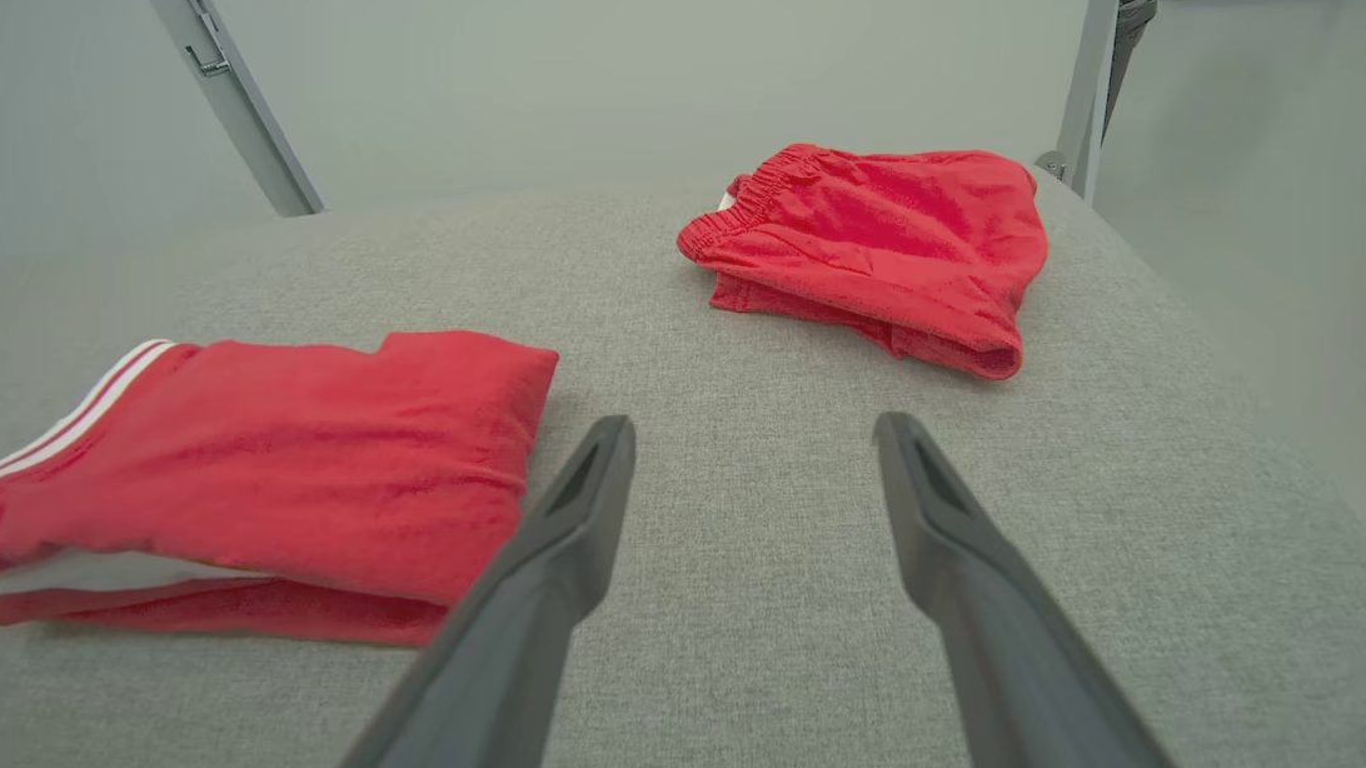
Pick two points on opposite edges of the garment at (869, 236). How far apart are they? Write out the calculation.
Real size ≈ 14.9 cm
Edge pixels: (732, 202), (1033, 277)
Size in the image = sqrt((1033 - 732)^2 + (277 - 202)^2) = 310 px
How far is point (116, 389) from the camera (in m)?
0.236
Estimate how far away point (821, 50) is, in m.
0.650
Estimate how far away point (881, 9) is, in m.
0.621
